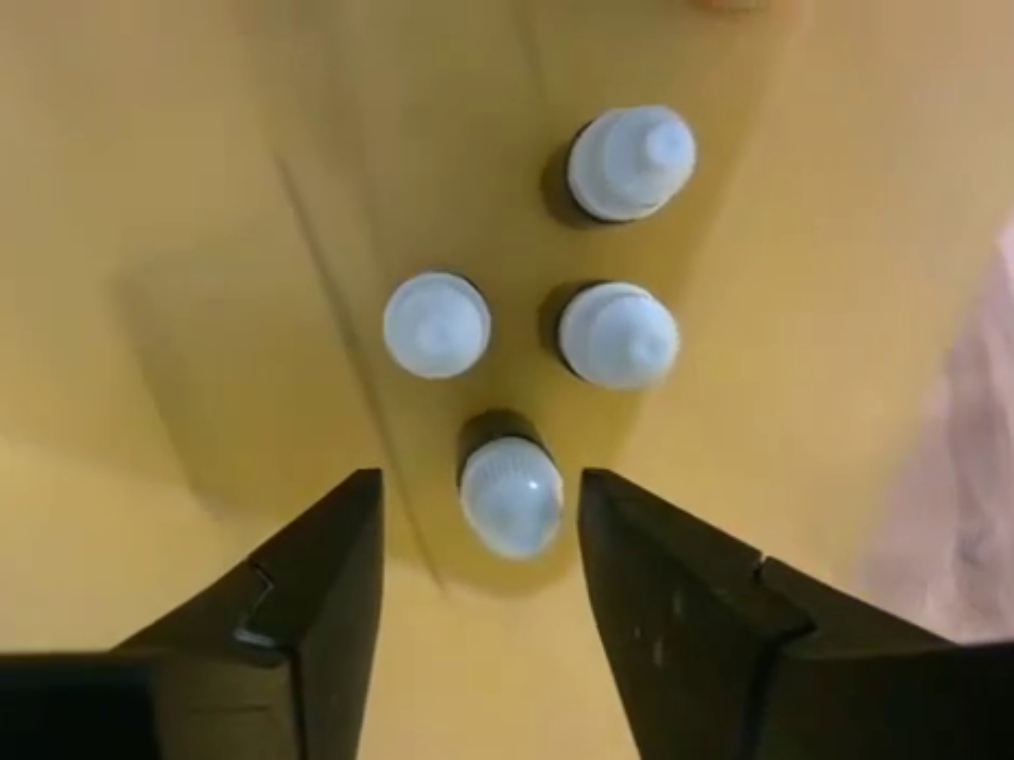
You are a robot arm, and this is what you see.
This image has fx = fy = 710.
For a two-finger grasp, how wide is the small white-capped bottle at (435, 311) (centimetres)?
1.7cm
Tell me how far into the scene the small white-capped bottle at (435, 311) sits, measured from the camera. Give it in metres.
0.111m
